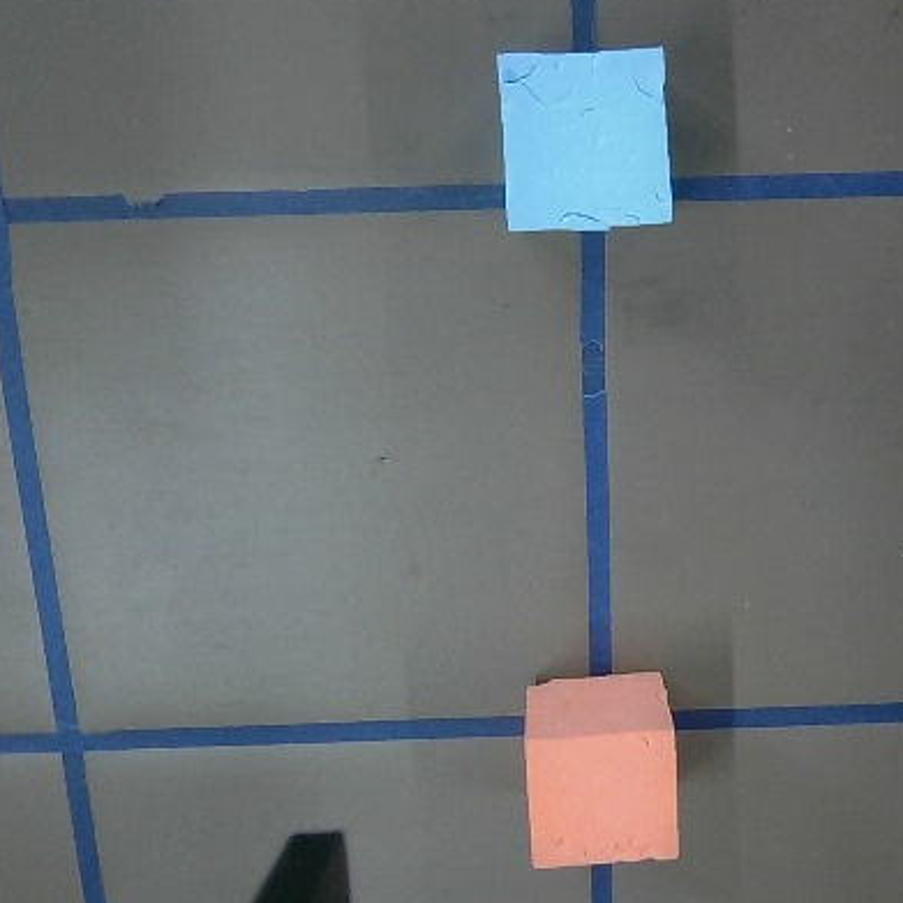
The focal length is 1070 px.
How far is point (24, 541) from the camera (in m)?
0.461
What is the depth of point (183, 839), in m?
0.492
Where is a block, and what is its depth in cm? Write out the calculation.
Pixel: (587, 162)
Opposite edges: (580, 54), (589, 230)
Size in pixels = sqrt((589 - 580)^2 + (230 - 54)^2) = 176 px
True size ≈ 6.0 cm
Depth = focal length * true size / size in pixels = 1070 * 6.0 / 176 = 36.5 cm
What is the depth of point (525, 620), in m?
0.476
